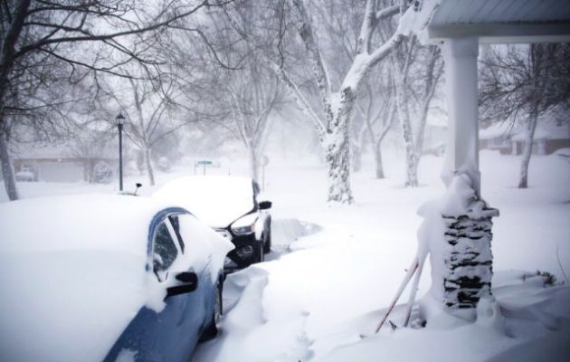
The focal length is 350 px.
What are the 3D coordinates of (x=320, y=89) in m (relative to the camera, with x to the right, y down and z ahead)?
(1.34, -3.43, 13.14)

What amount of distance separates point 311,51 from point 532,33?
9563 mm

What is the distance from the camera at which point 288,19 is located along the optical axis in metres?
12.3

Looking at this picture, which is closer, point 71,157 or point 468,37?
point 468,37

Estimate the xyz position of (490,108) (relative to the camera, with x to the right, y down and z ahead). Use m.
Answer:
(7.36, -2.60, 12.56)

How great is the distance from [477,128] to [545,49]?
1230 cm

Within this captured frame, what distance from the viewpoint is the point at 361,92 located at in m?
29.0

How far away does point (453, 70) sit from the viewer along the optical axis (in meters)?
3.67

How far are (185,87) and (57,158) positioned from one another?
3706 cm

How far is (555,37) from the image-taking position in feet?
13.0

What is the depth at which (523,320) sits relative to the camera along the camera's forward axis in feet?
10.5

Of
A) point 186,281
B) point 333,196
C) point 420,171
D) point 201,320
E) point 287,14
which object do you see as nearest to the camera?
point 186,281

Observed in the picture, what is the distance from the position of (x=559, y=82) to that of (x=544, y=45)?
12.7ft

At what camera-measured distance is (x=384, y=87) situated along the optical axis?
28.5 m

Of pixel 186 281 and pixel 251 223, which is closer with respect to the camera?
pixel 186 281

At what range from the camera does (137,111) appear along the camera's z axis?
27.1 metres

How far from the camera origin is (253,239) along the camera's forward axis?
6336mm

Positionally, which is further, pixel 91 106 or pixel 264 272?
pixel 91 106

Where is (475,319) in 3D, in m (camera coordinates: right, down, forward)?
(1.79, 1.30, 3.31)

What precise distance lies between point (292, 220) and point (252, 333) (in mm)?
7293

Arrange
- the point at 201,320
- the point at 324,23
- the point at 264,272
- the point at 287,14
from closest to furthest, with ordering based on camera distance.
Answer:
1. the point at 201,320
2. the point at 264,272
3. the point at 287,14
4. the point at 324,23

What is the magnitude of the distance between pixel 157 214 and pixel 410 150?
828 inches

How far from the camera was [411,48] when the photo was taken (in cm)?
1992
